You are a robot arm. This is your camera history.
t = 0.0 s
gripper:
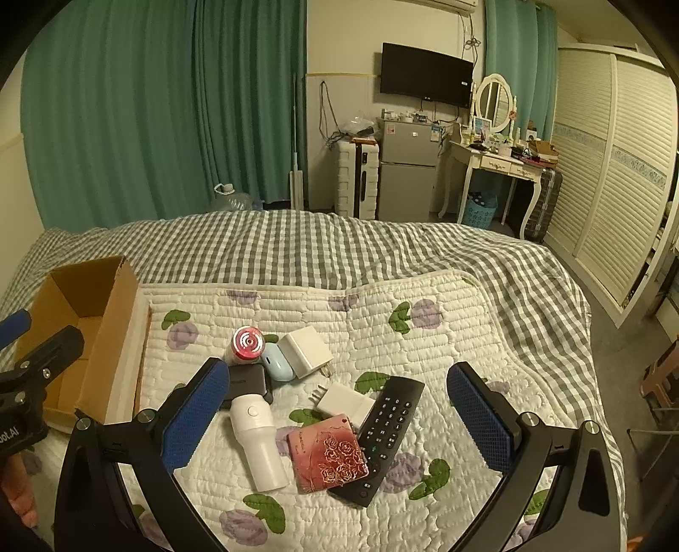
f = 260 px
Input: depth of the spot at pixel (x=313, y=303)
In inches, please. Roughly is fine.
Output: 14
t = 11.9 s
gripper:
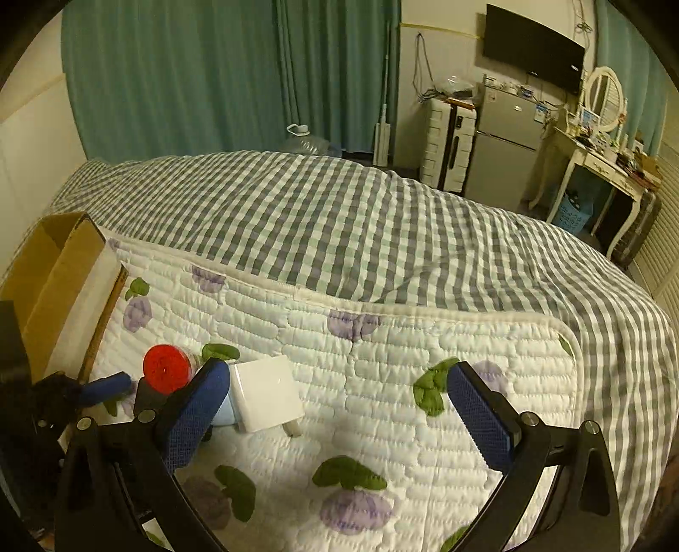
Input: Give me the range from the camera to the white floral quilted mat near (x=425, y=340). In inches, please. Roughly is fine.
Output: 7
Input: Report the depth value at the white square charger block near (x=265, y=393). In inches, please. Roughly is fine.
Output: 7
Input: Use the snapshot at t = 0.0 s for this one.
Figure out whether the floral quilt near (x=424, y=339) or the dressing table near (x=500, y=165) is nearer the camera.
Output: floral quilt
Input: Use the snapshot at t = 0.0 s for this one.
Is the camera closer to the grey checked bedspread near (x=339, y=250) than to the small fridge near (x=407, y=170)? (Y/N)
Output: Y
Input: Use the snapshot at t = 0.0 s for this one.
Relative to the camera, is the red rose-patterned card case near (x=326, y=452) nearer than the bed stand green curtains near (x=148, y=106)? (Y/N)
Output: Y
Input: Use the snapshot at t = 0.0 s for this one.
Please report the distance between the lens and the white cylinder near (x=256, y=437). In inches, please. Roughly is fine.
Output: 8
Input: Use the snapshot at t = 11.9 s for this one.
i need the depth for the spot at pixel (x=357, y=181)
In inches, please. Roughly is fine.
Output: 12
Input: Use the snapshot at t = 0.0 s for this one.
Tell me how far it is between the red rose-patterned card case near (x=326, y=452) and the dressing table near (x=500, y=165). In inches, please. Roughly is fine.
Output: 78
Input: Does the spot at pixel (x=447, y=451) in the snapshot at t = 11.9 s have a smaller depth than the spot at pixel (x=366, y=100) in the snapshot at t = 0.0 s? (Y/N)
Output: Y
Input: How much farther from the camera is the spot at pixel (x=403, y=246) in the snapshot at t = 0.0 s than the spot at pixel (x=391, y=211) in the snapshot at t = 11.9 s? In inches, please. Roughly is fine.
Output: 7
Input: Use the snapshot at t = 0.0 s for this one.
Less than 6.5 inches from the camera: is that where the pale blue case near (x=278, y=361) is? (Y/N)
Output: N
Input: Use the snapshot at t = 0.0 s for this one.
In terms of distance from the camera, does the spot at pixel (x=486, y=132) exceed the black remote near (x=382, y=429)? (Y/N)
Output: Y
